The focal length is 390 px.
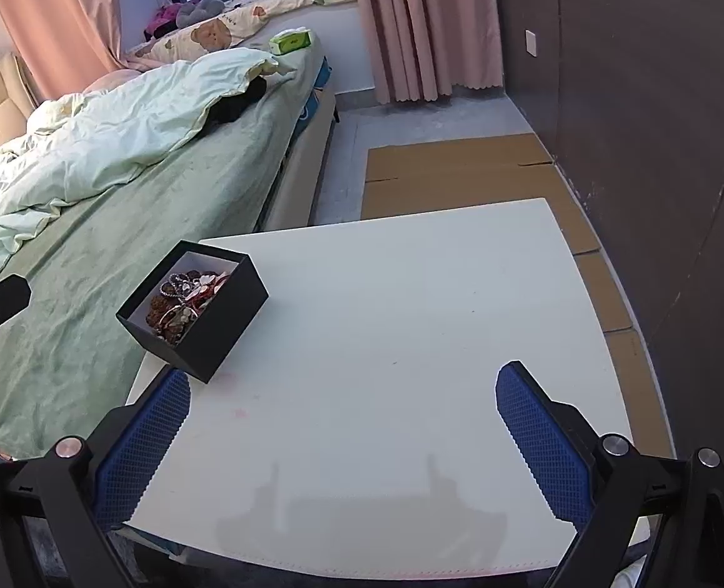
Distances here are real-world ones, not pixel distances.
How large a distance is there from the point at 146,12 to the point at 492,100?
231.7 centimetres

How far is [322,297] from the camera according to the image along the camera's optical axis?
0.384 m

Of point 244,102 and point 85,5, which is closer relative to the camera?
point 244,102

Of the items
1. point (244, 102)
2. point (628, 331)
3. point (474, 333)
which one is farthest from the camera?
point (244, 102)

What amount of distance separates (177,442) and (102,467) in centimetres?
27.6

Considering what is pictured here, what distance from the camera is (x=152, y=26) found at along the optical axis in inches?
70.08

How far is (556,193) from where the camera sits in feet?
3.543

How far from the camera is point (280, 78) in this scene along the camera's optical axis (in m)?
0.976

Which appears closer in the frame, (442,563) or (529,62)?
(442,563)

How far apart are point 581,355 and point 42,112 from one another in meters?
1.946

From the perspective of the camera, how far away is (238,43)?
1.514 m

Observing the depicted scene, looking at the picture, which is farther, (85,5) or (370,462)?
(85,5)

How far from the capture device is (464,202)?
3.738 feet

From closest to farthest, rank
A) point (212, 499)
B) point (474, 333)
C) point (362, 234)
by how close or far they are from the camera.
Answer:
point (212, 499) < point (474, 333) < point (362, 234)

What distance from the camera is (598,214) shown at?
35.90 inches

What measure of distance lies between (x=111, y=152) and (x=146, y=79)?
2.105ft

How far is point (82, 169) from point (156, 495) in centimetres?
77.8

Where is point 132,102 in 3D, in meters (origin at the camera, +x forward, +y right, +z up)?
(1.037, -0.796, 0.650)

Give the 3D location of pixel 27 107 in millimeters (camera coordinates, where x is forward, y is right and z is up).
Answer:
(1492, -2093, 1111)

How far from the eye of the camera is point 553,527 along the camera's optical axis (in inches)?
7.87

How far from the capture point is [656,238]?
2.070 ft

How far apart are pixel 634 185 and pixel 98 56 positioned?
7.896ft

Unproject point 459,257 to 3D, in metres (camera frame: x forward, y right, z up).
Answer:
(0.380, 0.099, 0.036)
